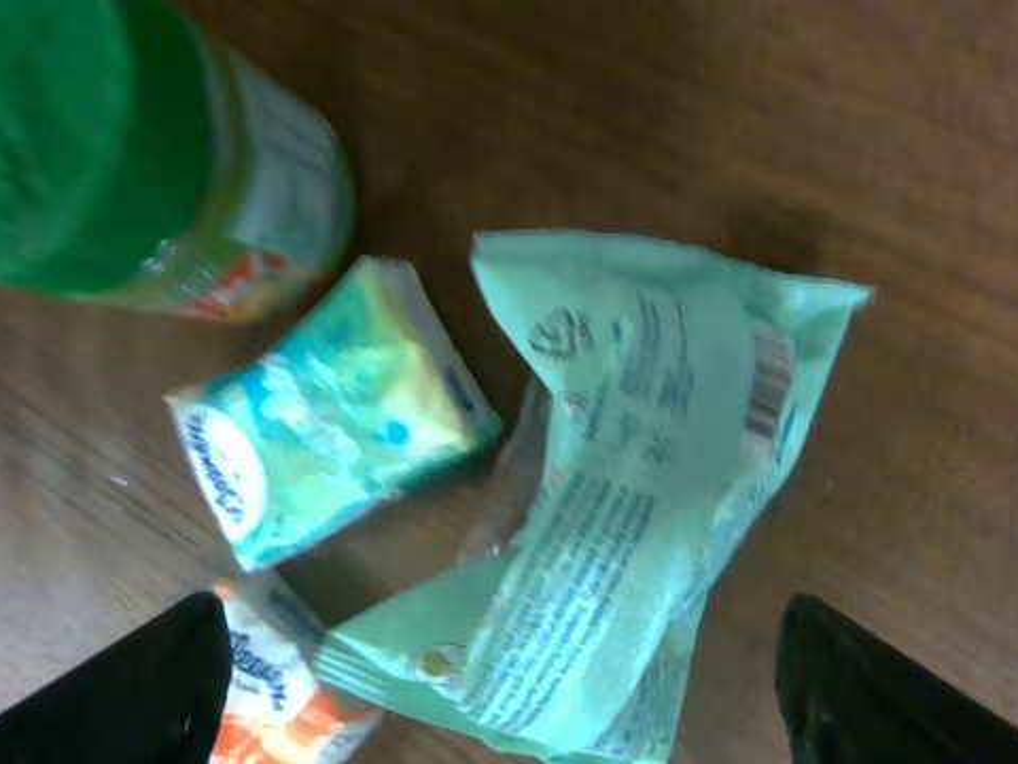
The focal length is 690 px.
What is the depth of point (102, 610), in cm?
22.2
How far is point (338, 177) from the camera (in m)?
0.182
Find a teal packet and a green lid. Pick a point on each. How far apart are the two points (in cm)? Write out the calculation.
Teal packet: at (327, 425), depth ≈ 16.2 cm
Green lid: at (41, 124), depth ≈ 12.3 cm
Offset in the image plane ≈ 7.1 cm
Depth offset = 16.2 − 12.3 = 3.9 cm
Straight-line distance = √(offset in the image plane² + depth offset²) = √(7.1² + 3.9²) = 8.1 cm
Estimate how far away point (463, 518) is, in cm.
18.5
